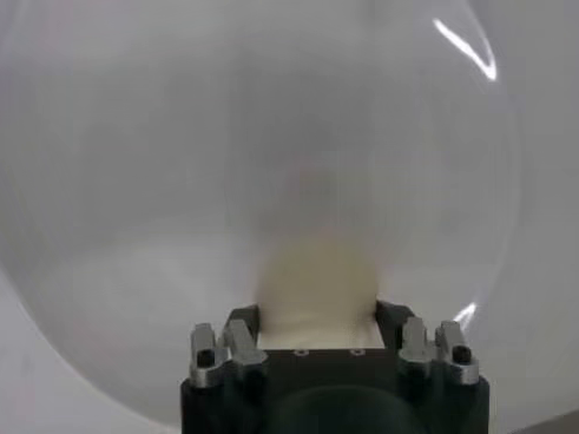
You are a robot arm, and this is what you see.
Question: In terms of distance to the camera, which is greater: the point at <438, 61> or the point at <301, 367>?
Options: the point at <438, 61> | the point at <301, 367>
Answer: the point at <438, 61>

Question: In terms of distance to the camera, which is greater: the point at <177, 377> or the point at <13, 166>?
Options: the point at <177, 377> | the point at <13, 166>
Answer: the point at <177, 377>

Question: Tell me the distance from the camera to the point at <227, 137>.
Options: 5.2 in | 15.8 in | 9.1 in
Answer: 9.1 in

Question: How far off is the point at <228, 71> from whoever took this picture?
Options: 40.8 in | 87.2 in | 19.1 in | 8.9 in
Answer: 8.9 in

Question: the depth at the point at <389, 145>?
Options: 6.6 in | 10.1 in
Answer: 10.1 in

